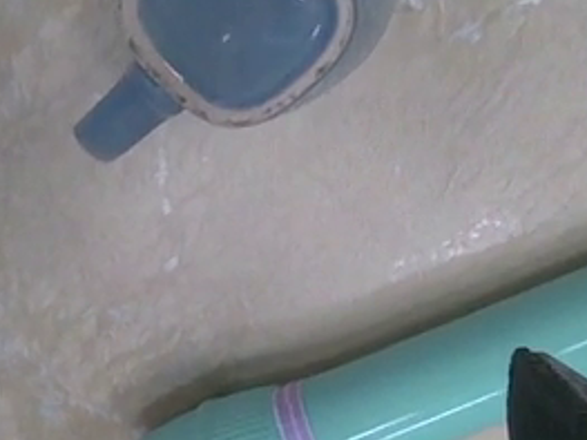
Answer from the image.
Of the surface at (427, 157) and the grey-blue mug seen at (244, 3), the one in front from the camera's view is the grey-blue mug seen at (244, 3).
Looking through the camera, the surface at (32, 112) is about 28.8 cm away.
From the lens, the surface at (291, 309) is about 30.7 cm away.
